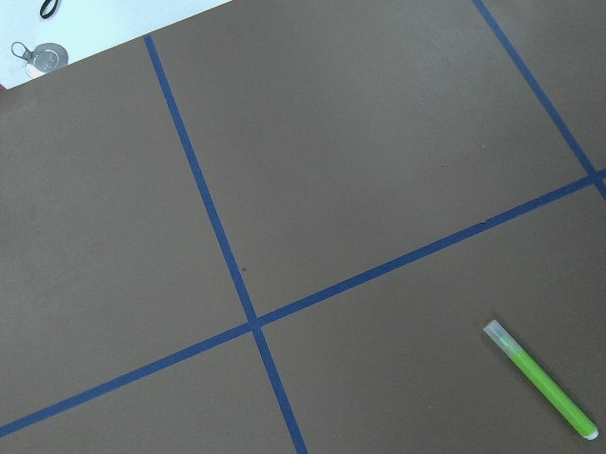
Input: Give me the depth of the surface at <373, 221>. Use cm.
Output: about 49.0 centimetres
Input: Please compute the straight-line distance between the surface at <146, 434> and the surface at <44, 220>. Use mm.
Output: about 272 millimetres
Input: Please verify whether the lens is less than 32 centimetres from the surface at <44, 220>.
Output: no
